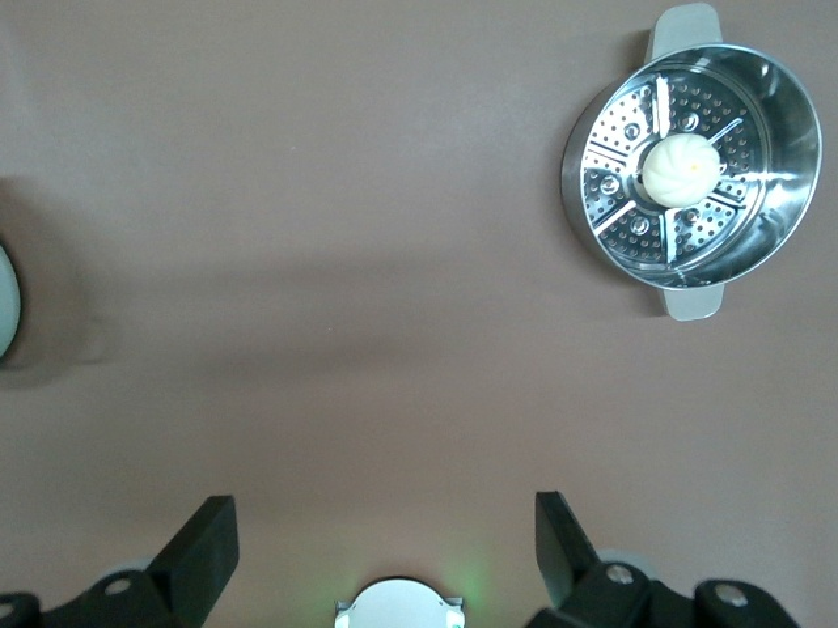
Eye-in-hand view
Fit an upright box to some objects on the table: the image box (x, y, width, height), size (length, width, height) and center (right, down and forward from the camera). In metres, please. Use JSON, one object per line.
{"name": "metal steamer pot", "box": [562, 4, 259, 317], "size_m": [0.245, 0.236, 0.076], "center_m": [0.277, -0.149, 0.531]}

